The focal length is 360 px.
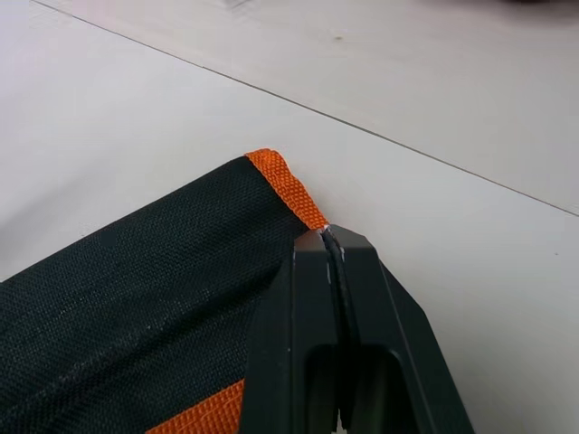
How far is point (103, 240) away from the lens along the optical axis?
0.11 meters

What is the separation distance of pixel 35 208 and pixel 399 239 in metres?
0.14

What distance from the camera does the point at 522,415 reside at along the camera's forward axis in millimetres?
79

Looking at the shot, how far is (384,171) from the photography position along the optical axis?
0.13 metres

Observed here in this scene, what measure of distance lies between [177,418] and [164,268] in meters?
0.04

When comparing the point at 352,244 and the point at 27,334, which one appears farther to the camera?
the point at 27,334

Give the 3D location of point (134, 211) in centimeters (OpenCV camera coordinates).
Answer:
(-5.2, -0.1, 11.9)

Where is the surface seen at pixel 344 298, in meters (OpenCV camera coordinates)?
(0.010, 0.016, 0.066)

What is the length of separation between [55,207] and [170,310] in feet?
0.27

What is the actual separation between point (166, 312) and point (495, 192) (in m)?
0.11

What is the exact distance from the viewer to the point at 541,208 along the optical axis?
0.12 m

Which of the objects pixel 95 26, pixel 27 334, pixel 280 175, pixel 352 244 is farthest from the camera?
pixel 95 26

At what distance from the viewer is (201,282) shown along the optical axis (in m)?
0.10

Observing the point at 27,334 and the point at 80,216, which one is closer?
the point at 27,334

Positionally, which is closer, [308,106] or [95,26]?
[308,106]

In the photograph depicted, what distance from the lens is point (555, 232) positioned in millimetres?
110

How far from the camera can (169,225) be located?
0.366 feet

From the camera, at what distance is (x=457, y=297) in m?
0.10

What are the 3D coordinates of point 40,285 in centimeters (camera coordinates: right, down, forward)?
(-7.7, 2.2, 10.9)

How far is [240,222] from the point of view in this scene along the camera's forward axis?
0.374 feet

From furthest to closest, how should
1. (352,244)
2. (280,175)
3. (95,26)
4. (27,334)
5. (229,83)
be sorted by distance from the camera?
1. (95,26)
2. (229,83)
3. (280,175)
4. (27,334)
5. (352,244)

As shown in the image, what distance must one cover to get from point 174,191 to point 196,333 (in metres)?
0.05

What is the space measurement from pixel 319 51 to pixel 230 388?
0.17 metres
